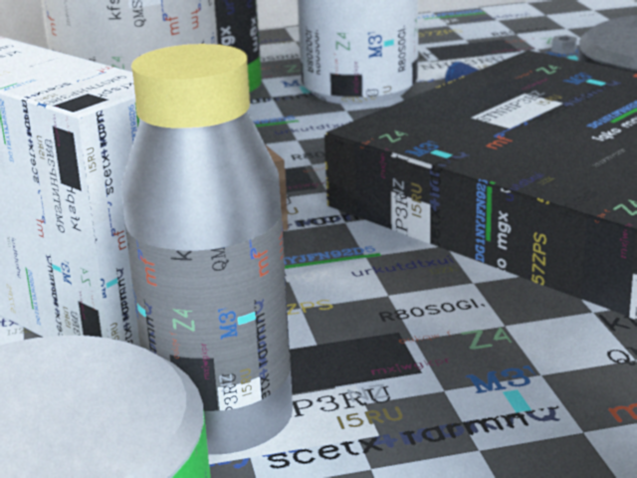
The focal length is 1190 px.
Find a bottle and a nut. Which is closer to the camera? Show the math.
Bottle: at (209, 241), depth: about 30.9 cm
Nut: at (563, 44), depth: about 65.7 cm
Comparison: 30.9 < 65.7
Closer: bottle
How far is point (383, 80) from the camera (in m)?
0.589
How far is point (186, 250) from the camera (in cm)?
31.0
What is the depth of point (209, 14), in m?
0.526
